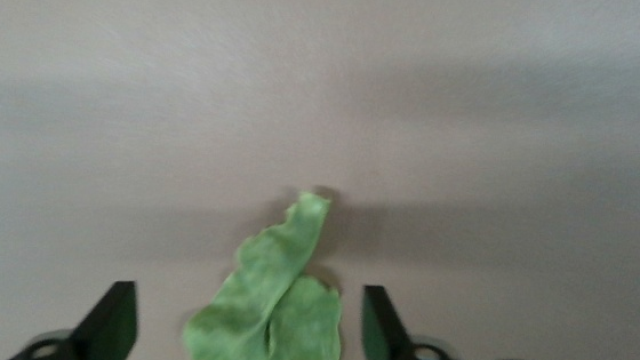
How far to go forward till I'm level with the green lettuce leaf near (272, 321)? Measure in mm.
105 millimeters.
